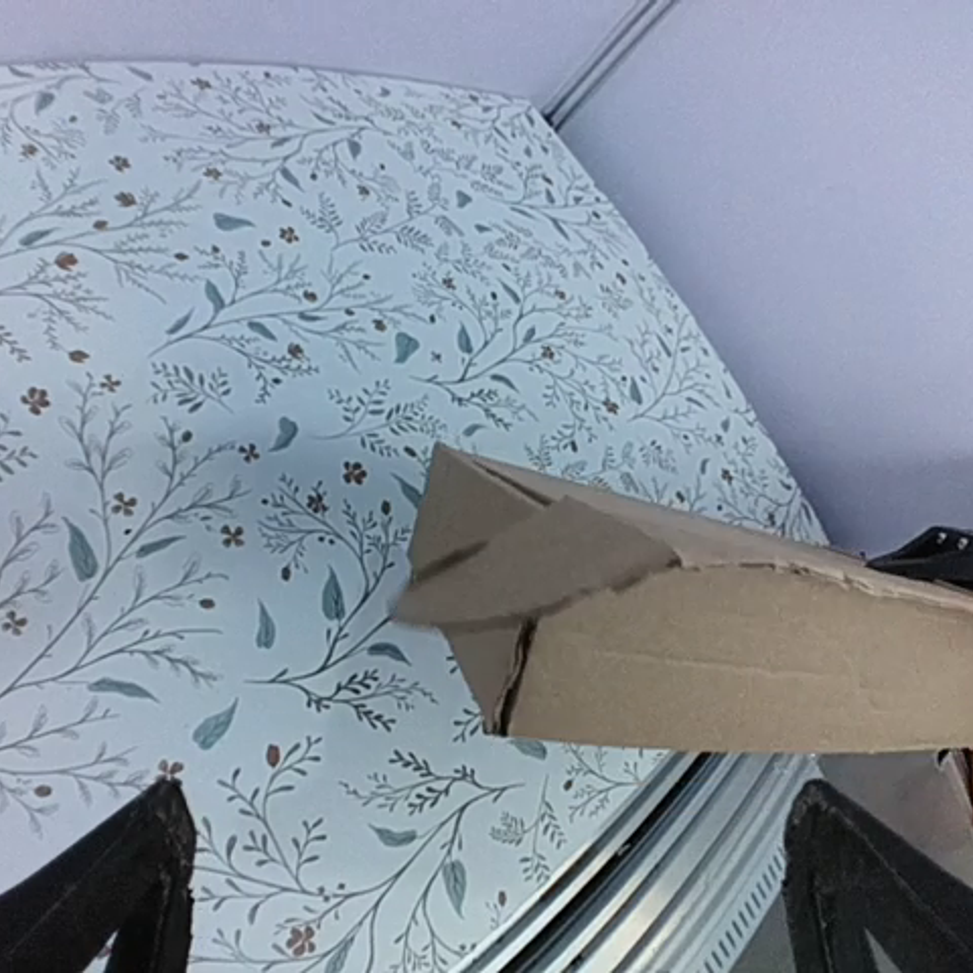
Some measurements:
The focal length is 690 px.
To get to the box at pixel (613, 619) in this view, which way must the flower-patterned table cover at pixel (177, 313) slide, left or right? right
The box at pixel (613, 619) is fixed in place. Closer to the camera or farther from it: which way does the flower-patterned table cover at pixel (177, 313) have to go to reach it? closer
Image question: is the box at pixel (613, 619) up or down from the flower-patterned table cover at pixel (177, 313)? down
